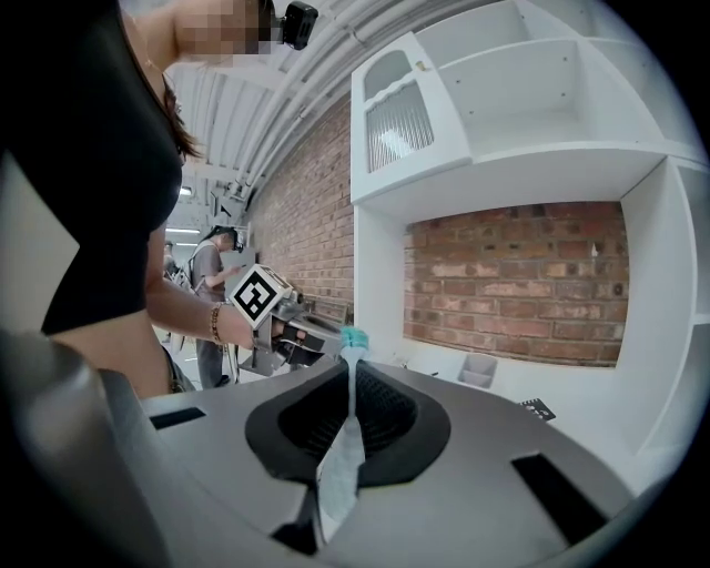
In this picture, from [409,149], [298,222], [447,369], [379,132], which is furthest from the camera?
[298,222]

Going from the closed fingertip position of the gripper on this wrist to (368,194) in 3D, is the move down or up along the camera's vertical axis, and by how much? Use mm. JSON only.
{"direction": "up", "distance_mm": 261}

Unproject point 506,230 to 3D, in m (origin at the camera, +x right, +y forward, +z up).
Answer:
(0.469, 0.400, 0.155)

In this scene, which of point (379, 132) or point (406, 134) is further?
point (379, 132)

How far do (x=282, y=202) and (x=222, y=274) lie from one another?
3.245ft

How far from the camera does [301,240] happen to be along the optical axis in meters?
1.305

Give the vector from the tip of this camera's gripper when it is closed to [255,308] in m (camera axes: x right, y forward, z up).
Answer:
(-0.125, 0.096, 0.015)

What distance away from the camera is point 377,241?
483 millimetres

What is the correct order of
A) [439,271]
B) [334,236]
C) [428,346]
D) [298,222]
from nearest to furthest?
[428,346] → [439,271] → [334,236] → [298,222]

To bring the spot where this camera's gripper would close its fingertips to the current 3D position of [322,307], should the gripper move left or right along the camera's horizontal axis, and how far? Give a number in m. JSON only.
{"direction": "left", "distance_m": 0.210}

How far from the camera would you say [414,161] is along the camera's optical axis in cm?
28.6

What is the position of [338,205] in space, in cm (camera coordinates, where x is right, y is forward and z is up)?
(-9.6, 96.5, 45.4)

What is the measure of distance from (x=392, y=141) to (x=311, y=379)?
47.8cm

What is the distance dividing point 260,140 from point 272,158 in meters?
0.266

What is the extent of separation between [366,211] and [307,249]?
2.839 ft

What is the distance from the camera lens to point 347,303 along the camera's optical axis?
917 millimetres

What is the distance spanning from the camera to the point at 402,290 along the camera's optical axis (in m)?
0.586

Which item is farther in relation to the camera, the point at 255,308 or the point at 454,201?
the point at 454,201

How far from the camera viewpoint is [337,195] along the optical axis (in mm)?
972

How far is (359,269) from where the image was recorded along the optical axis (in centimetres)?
43.4

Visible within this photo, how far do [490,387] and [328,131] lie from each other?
5.586 feet

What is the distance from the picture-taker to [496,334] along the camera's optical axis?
1.395 ft

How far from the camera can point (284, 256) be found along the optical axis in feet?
5.082

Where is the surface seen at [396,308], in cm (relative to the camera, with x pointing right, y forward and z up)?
(14.4, 56.3, -9.9)

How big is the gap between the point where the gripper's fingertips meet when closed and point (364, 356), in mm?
14

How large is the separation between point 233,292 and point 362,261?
30.8 cm

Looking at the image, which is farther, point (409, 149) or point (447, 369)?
point (447, 369)
